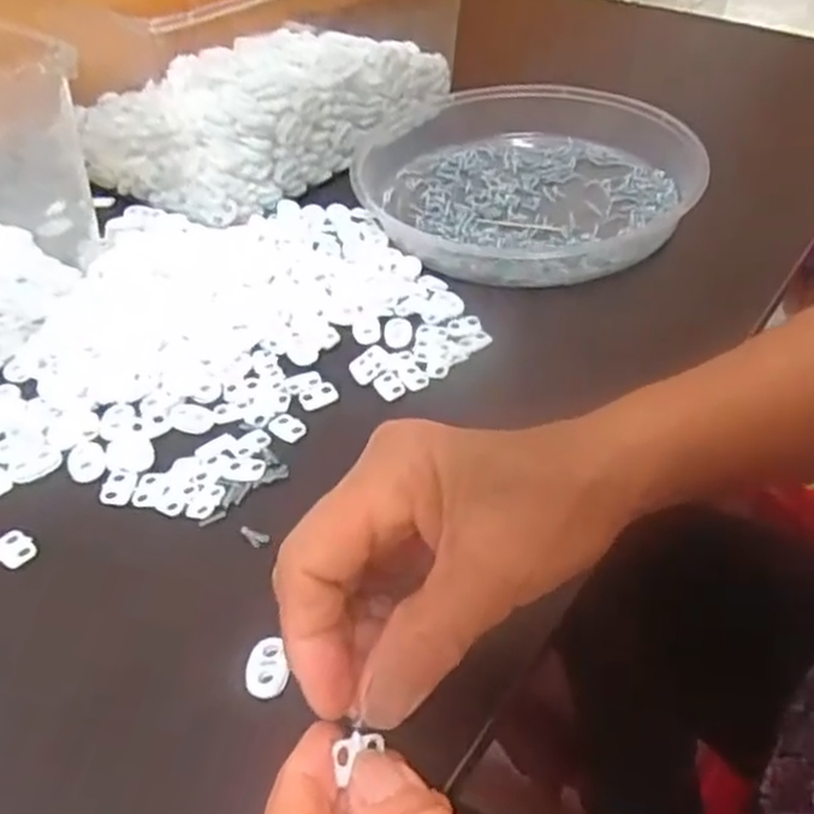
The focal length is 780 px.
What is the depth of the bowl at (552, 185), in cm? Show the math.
Edge pixels: (350, 185), (708, 185)
Physical size ≈ 24.8 cm
Apparent size = 708 − 350 = 358 px
Depth = focal length × physical size ÷ apparent size = 780 × 24.8 ÷ 358 = 54.0 cm
